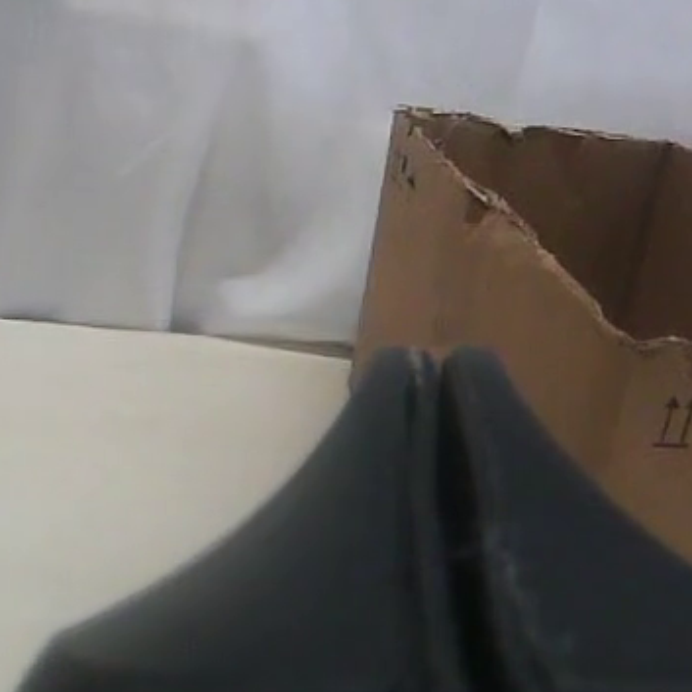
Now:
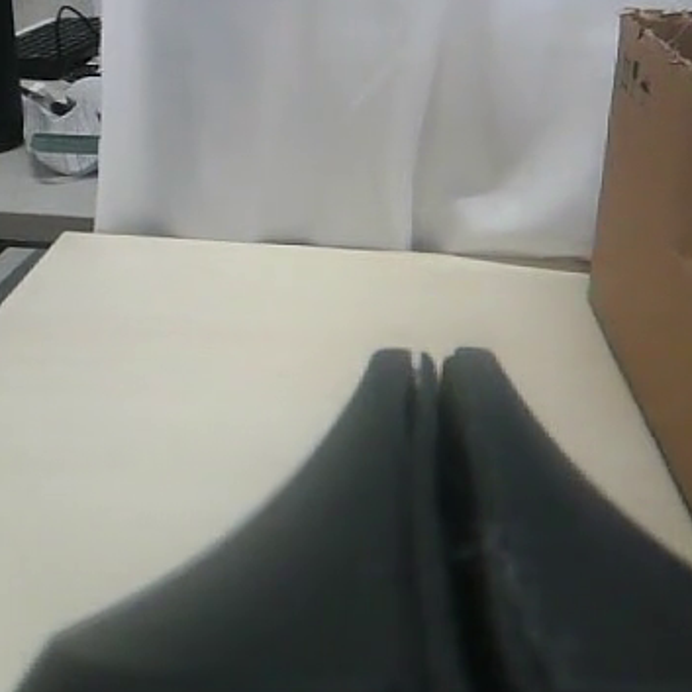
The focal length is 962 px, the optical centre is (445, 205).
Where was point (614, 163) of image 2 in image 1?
[380, 253]
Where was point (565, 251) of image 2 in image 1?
[329, 337]
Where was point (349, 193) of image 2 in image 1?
[106, 268]
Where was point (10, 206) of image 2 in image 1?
out of view
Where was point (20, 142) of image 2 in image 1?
out of view
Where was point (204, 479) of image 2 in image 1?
out of view
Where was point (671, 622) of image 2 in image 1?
on the gripper
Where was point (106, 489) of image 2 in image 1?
out of view
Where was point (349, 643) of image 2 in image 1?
on the gripper
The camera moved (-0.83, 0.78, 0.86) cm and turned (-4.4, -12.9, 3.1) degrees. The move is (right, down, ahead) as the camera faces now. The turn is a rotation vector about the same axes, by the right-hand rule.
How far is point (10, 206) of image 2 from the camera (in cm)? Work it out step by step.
In image 1: out of view, so can't triangulate
Depth by eye: about 74.4 cm
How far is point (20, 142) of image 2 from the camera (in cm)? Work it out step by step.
In image 1: out of view, so can't triangulate
Depth by eye: about 87.2 cm
